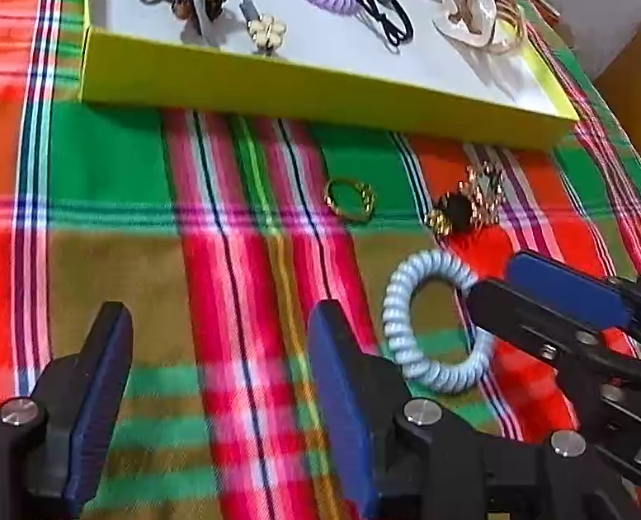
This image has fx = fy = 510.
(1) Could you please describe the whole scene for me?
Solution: A brightly coloured checked cloth is spread out with a gold-coloured ring, a pale coiled hair tie and a sparkly ornament lying on it. Behind them is a shallow yellow-green box with a white inside, holding a few small accessories. Black gripper jaws with blue pads reach in from the bottom and right of the view.
(2) Which is the far one, the spot at pixel (610, 286) or the spot at pixel (536, 13)? Answer in a sentence.
Solution: The spot at pixel (536, 13) is deeper.
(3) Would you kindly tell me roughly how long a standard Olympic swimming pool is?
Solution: 50 metres
(4) Which of these is closer to the viewer: the spot at pixel (586, 11) or the plaid cloth at (143, 244)? Tell me briefly.
Solution: the plaid cloth at (143, 244)
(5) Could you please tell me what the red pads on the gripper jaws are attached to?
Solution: The pads are blue, on black jaws.
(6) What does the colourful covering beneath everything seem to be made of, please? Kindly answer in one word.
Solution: Fabric
